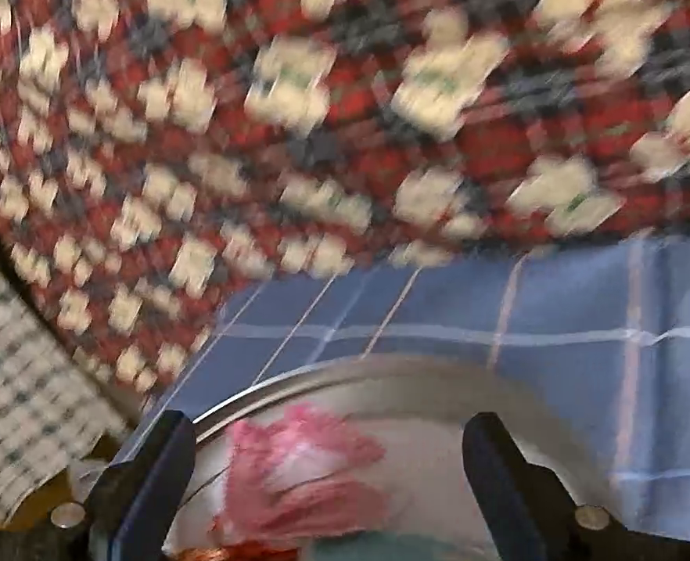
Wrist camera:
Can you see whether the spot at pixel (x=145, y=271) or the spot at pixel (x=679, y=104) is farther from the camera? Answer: Of the spot at pixel (x=145, y=271) and the spot at pixel (x=679, y=104), the one with the larger depth is the spot at pixel (x=145, y=271).
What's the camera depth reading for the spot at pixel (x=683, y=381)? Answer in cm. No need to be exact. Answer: The scene depth at the spot at pixel (x=683, y=381) is 21 cm.
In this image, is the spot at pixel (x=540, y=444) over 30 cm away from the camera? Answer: no
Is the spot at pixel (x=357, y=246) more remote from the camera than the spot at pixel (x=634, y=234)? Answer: yes
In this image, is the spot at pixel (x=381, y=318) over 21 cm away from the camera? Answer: yes
